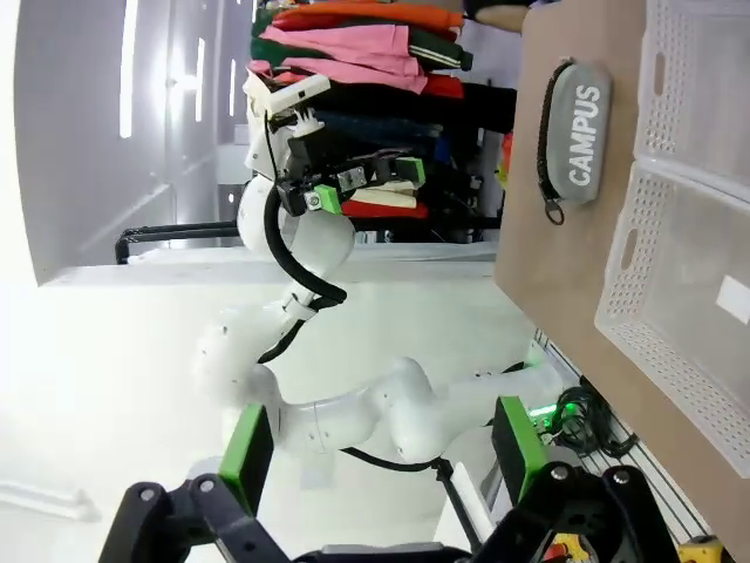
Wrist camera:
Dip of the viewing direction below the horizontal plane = 10 deg
